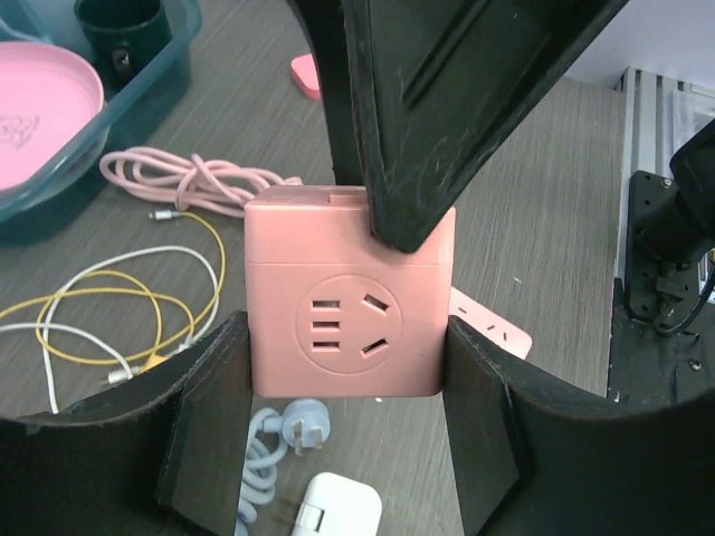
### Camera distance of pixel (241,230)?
roughly 43.8 centimeters

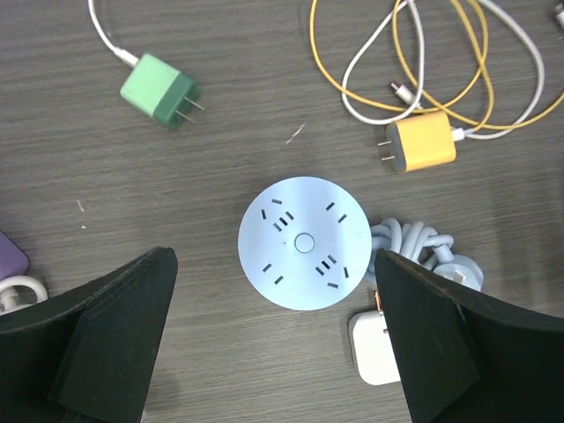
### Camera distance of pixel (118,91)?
roughly 28.4 centimeters

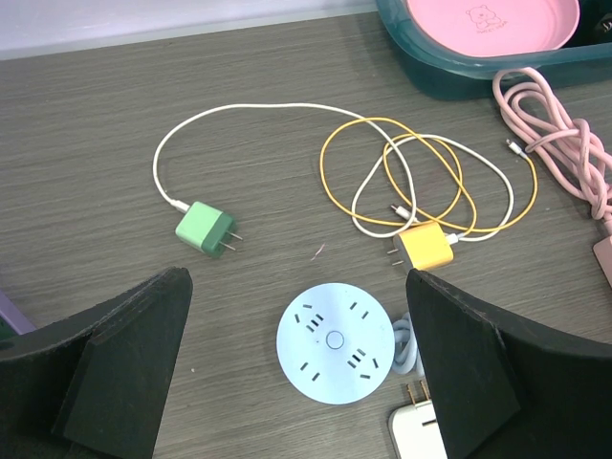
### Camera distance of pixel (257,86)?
roughly 45.9 centimeters

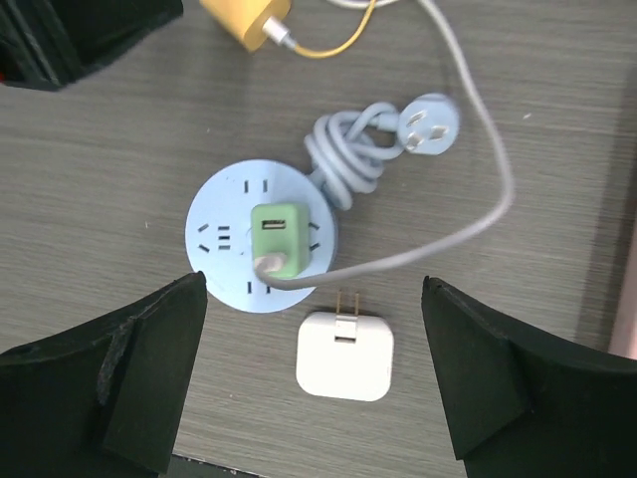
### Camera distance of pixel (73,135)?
roughly 29.6 centimeters

